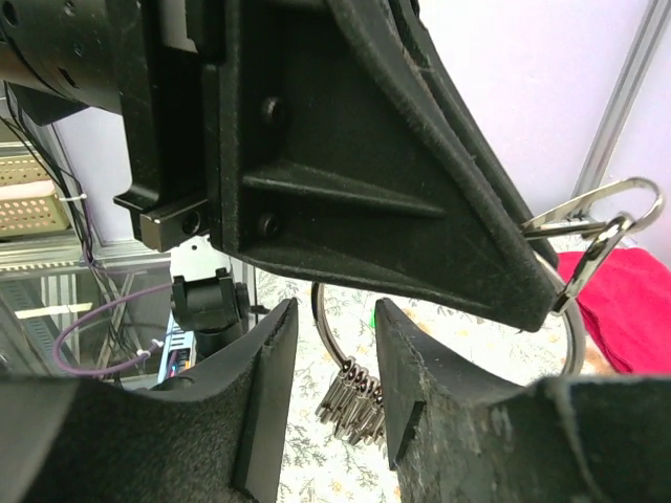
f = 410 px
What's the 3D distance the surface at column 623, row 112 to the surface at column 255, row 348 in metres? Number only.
0.941

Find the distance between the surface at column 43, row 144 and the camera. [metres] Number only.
0.639

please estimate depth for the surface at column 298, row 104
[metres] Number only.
0.093

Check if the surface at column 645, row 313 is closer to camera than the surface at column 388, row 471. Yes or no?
no

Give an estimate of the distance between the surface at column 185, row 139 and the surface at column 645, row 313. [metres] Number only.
0.729

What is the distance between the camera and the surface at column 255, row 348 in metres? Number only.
0.096

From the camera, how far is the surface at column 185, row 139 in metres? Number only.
0.097

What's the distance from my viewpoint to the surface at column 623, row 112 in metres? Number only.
0.784

